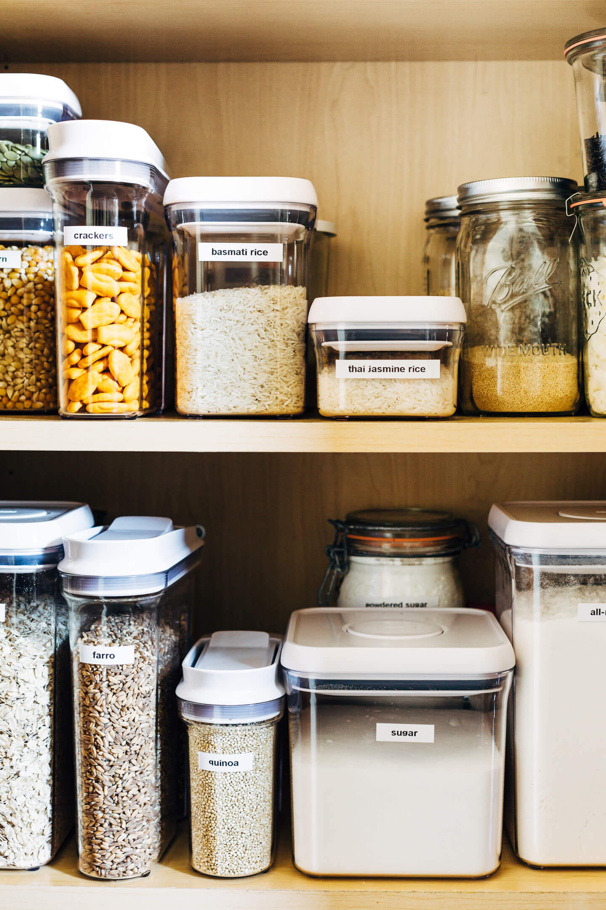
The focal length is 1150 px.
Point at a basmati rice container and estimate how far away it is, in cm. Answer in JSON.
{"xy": [241, 293], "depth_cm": 80.7}
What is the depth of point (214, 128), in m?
0.970
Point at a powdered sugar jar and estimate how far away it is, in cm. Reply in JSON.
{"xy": [397, 558], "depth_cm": 89.7}
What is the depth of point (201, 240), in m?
0.812
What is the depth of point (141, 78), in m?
0.970
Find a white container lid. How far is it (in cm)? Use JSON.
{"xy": [394, 643], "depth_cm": 79.6}
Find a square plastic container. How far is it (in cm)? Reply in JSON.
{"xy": [396, 740], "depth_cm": 78.6}
